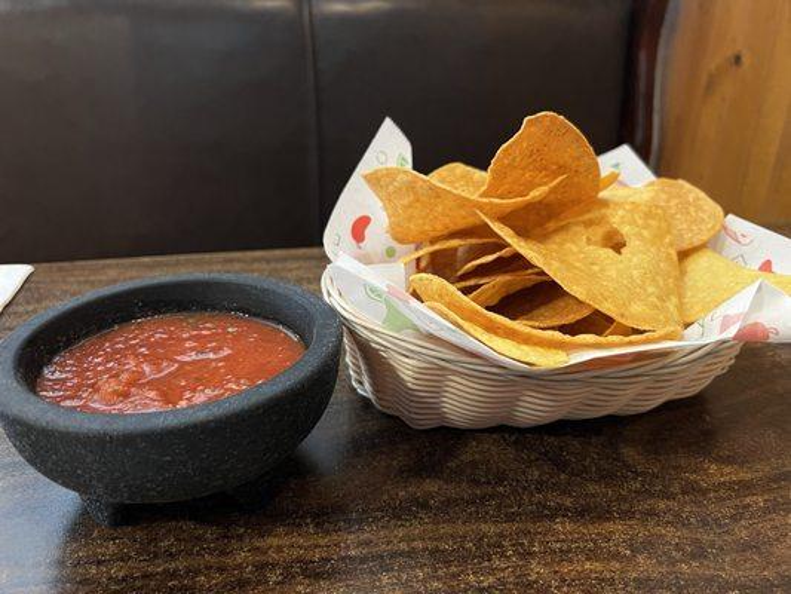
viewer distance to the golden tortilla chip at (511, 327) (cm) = 53.3
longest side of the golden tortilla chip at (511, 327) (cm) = 13.1
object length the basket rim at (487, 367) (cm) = 20.1
